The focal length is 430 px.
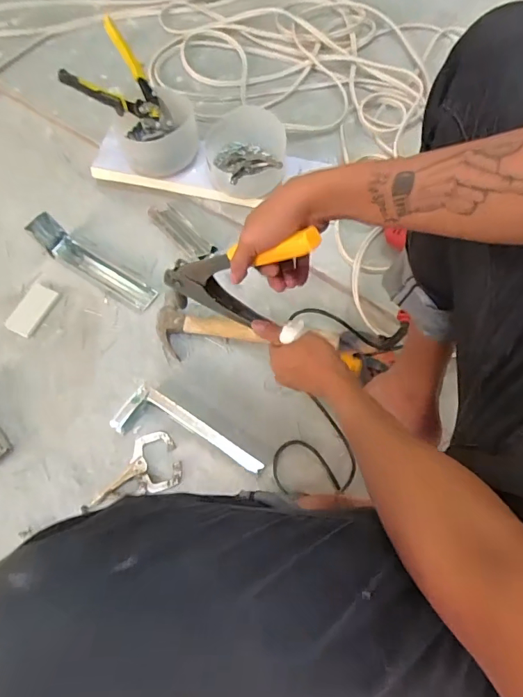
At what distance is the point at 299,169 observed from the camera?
81.9 centimetres

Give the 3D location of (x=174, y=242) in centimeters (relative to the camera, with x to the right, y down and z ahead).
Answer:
(-16.0, -19.5, 79.3)

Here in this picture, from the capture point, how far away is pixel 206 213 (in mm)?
837

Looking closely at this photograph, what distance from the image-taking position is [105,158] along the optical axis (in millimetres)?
810

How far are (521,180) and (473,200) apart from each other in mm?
34

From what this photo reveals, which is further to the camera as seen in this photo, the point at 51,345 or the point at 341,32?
the point at 341,32

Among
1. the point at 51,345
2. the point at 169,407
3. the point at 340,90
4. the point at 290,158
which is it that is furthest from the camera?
the point at 340,90

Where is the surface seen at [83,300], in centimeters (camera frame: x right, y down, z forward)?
(-31.9, -8.6, 77.2)

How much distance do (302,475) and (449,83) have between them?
54.2 centimetres

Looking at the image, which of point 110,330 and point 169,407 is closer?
point 169,407

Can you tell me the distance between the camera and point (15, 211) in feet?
2.713

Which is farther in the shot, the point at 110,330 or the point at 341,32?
the point at 341,32

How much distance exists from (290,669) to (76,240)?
2.575ft

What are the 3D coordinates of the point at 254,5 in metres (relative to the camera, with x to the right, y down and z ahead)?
(-0.015, -0.771, 0.972)

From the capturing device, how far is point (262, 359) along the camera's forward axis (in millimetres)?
773

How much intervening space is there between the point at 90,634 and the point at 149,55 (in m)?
1.080

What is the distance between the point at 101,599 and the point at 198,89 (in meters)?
0.954

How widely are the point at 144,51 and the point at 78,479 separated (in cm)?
88.7

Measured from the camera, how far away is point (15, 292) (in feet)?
2.532

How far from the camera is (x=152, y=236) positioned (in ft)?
2.665

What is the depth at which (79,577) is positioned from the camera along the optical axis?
21.1 centimetres

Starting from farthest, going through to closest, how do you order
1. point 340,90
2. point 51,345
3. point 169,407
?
point 340,90 > point 51,345 > point 169,407

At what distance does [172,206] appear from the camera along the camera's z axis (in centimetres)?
84.1
